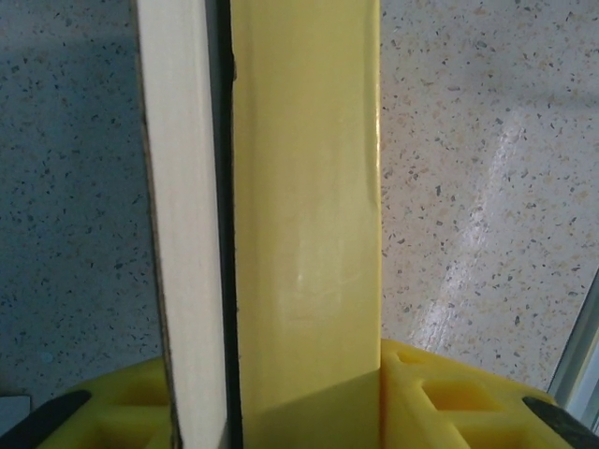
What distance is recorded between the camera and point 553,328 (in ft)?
0.661

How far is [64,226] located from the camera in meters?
0.208

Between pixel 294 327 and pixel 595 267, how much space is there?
207 millimetres

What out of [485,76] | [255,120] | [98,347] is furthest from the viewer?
[98,347]

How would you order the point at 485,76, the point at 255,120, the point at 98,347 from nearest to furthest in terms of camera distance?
the point at 255,120, the point at 485,76, the point at 98,347

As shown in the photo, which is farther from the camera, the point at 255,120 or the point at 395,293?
the point at 395,293

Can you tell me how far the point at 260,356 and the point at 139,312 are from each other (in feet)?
0.544

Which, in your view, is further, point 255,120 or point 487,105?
point 487,105

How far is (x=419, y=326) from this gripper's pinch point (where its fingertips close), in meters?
0.132

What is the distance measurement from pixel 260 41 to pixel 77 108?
18.2 centimetres

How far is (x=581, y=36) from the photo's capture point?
188 millimetres

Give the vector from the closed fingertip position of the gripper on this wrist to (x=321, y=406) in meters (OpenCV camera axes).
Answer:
(0.003, 0.002, -0.021)

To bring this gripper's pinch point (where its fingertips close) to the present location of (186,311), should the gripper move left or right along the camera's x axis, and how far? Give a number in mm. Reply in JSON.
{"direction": "left", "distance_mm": 18}

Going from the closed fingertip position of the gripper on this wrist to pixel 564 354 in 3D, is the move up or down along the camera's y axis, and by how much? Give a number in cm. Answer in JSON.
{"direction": "down", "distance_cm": 3.9}

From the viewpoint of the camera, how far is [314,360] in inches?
2.82

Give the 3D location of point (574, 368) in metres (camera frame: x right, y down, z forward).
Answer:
(0.154, 0.081, 0.202)

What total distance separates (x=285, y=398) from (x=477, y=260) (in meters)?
0.164

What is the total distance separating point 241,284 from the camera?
69 millimetres

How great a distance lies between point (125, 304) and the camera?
21.0 centimetres

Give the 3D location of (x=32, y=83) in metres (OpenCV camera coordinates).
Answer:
(-0.149, -0.079, 0.202)

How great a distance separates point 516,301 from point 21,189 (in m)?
0.287

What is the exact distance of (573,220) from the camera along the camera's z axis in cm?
19.6

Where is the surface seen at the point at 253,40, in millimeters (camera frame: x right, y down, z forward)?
(-8, -33, 66)

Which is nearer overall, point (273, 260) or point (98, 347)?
point (273, 260)

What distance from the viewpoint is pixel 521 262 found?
199 millimetres

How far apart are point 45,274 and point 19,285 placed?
0.018m

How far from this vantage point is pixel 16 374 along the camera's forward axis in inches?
8.53
